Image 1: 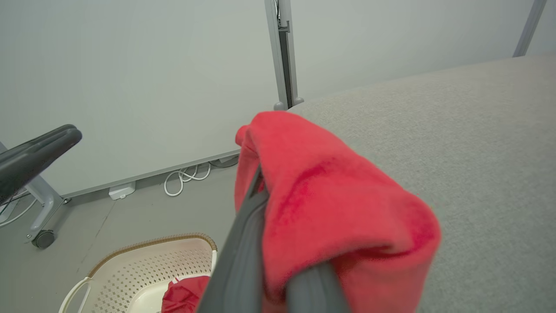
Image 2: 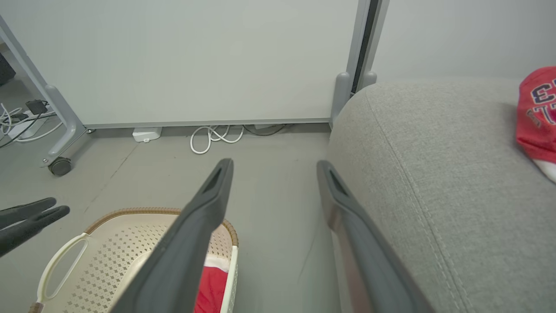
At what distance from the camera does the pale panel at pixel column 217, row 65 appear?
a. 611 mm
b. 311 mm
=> a.
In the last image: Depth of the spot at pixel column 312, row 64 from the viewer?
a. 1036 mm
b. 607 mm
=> b.
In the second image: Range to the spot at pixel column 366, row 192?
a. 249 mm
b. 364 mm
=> a.
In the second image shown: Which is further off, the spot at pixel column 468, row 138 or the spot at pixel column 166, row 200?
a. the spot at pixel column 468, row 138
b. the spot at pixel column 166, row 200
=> b.
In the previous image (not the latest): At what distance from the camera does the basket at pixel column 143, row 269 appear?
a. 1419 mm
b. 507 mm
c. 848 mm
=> b.
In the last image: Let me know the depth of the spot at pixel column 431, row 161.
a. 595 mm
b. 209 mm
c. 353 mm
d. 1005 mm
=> b.
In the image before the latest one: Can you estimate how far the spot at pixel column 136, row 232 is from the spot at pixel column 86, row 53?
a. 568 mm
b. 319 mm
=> a.
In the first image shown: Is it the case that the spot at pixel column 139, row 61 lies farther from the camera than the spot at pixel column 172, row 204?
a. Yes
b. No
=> b.
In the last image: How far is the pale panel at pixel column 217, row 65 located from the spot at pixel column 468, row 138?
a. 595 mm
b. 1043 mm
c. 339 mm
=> a.
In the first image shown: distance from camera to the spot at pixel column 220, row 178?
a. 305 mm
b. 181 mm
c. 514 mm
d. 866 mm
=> d.
